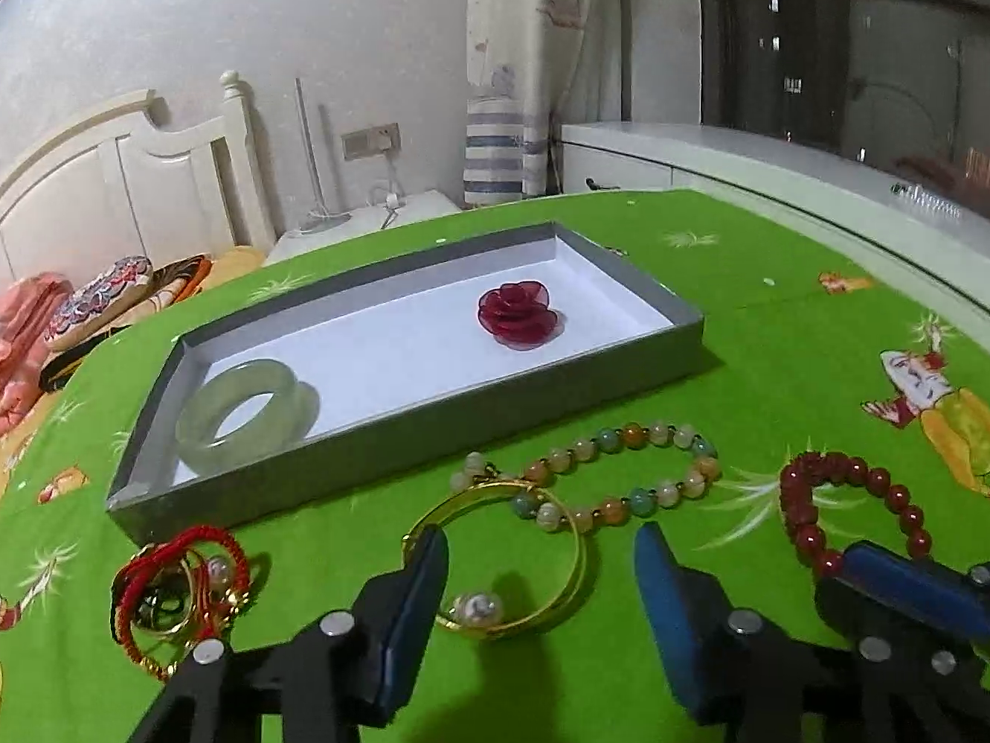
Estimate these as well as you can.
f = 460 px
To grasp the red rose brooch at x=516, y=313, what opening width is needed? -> ~0.036 m
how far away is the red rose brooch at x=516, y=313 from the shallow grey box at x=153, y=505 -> ~0.202 m
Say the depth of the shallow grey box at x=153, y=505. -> ~0.138 m
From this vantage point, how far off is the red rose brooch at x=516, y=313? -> ~0.239 m
